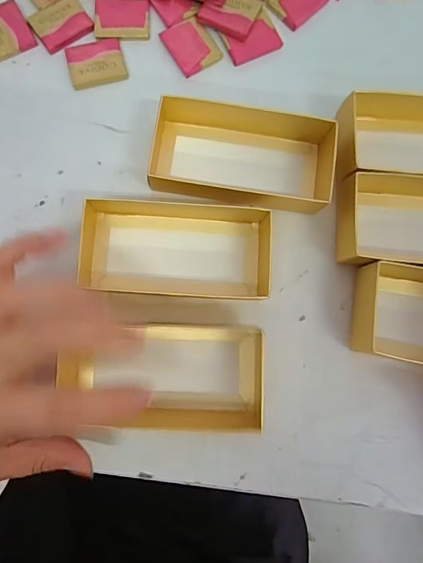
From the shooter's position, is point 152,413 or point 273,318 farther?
point 273,318

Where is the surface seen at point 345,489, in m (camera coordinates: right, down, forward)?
(0.083, 0.128, 0.253)

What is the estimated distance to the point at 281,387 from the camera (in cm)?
25.5

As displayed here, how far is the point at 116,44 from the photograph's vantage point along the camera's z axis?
265 millimetres

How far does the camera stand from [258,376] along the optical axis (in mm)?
231

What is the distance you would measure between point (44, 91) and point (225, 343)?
0.217 metres

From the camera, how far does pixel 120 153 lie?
26.1 centimetres

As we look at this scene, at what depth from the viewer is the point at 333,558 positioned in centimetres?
95.7

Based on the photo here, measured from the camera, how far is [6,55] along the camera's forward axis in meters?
0.255

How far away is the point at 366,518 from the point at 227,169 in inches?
40.47

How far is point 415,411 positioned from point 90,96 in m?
0.307

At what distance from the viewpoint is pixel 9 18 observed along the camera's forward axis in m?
0.257

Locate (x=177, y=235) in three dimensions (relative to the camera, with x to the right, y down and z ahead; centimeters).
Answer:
(-2.4, -3.2, 26.0)

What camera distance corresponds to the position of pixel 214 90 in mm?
271

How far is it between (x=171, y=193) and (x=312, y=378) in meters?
0.154

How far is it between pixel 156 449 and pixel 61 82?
0.257m

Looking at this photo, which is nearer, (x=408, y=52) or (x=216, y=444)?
(x=216, y=444)

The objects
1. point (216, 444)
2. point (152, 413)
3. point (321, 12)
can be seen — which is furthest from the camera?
point (321, 12)

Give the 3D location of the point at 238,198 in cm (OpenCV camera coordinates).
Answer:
(1.8, -5.8, 26.5)

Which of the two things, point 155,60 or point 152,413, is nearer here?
point 152,413

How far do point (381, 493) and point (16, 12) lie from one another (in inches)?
16.16

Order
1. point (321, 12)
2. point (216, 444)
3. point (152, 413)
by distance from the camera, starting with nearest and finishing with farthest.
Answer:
point (152, 413), point (216, 444), point (321, 12)

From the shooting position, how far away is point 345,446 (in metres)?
0.257
